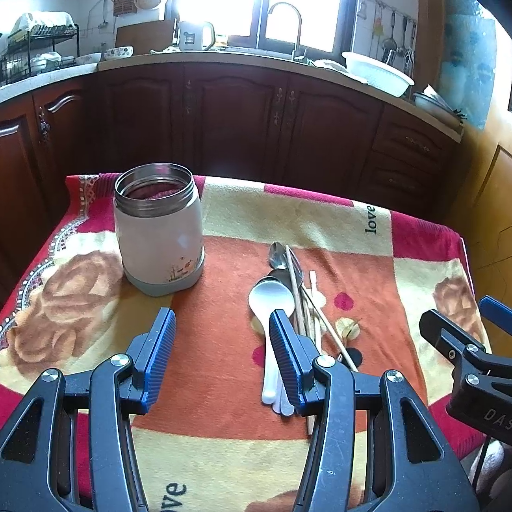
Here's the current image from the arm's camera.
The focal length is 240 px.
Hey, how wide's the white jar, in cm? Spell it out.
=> nine centimetres
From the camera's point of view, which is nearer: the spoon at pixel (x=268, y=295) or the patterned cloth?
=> the patterned cloth
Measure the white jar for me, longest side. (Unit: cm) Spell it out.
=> fifteen centimetres
